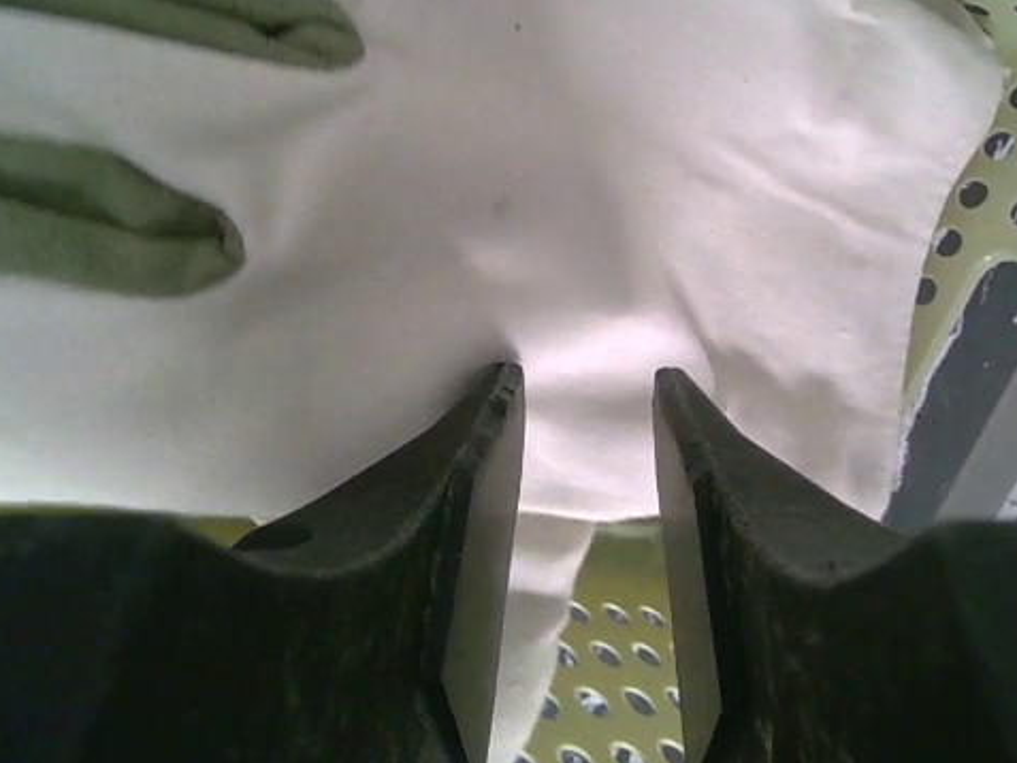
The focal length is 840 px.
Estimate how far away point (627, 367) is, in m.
0.164
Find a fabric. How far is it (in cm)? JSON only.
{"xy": [37, 207], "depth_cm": 10.1}
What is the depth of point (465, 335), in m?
0.142
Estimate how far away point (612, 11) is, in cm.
14.3
